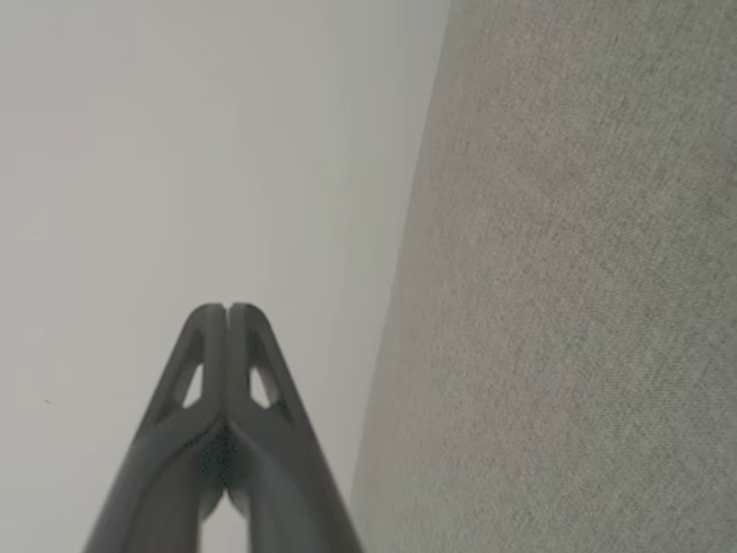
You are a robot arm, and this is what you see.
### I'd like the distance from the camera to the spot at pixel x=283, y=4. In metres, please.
The spot at pixel x=283, y=4 sits 0.532 m from the camera.

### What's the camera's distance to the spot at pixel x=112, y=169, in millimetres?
Measured from the camera, the spot at pixel x=112, y=169 is 559 mm away.

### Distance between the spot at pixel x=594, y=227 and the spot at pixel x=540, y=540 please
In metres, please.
Measured point to point, the spot at pixel x=594, y=227 and the spot at pixel x=540, y=540 are 0.116 m apart.

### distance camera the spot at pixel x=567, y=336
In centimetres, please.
The estimated depth of the spot at pixel x=567, y=336 from the camera is 23.7 cm.

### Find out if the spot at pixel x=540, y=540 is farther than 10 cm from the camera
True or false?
true

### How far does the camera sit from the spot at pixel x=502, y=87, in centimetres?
Looking through the camera, the spot at pixel x=502, y=87 is about 28.2 cm away.

